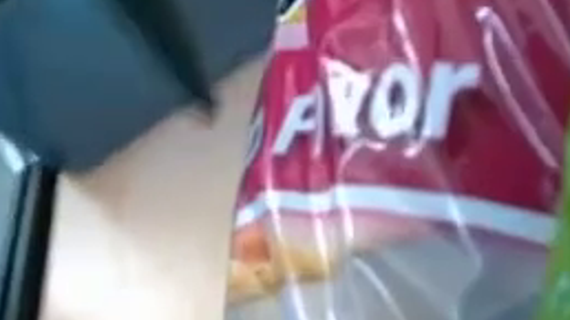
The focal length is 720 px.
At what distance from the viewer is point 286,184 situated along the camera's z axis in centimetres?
7.6

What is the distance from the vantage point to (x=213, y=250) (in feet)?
0.886

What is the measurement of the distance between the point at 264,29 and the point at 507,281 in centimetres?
28.0

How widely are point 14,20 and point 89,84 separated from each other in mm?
40

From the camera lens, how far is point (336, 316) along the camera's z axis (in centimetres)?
6.7

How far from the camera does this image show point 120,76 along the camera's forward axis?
0.336 m

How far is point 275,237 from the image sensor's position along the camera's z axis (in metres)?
0.075

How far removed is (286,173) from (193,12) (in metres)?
0.257

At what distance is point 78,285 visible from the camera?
30.9 centimetres

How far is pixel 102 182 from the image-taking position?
1.147 feet

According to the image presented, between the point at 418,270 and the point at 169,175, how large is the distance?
26.3 centimetres

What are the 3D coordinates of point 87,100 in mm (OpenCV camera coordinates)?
(-89, -26, 340)

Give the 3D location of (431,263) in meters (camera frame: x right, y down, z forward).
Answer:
(0.014, 0.010, 0.064)

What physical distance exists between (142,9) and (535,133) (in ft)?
0.348

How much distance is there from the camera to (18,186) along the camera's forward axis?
1.278ft

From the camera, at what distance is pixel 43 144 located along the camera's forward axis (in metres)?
0.352

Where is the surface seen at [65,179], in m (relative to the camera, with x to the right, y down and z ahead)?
(-0.110, 0.011, 0.374)
